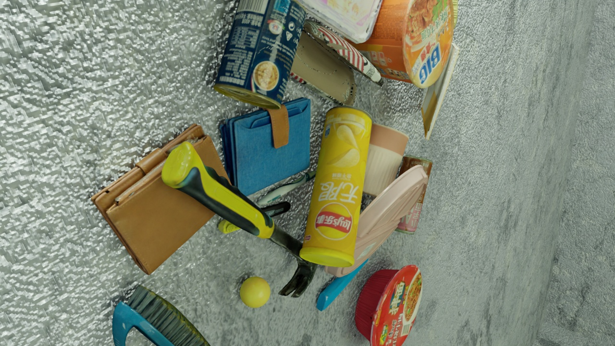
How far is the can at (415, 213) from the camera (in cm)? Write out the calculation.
Opposite edges: (418, 157), (400, 232)
Actual span parallel to the image plane ~ 14.9 cm
Span in pixels = sqrt((418 - 400)**2 + (232 - 157)**2) = 77 px
Focal length ~ 440 px
Depth = focal length * actual span / span in pixels = 440 * 14.9 / 77 = 85.1 cm
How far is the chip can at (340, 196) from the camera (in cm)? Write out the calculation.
Opposite edges: (346, 107), (325, 265)
Actual span parallel to the image plane ~ 21.8 cm
Span in pixels = sqrt((346 - 325)**2 + (265 - 107)**2) = 159 px
Depth = focal length * actual span / span in pixels = 440 * 21.8 / 159 = 60.3 cm
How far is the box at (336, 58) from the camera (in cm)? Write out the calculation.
Opposite edges: (301, 33), (383, 83)
Actual span parallel to the image plane ~ 12.8 cm
Span in pixels = sqrt((383 - 301)**2 + (83 - 33)**2) = 96 px
Depth = focal length * actual span / span in pixels = 440 * 12.8 / 96 = 58.7 cm
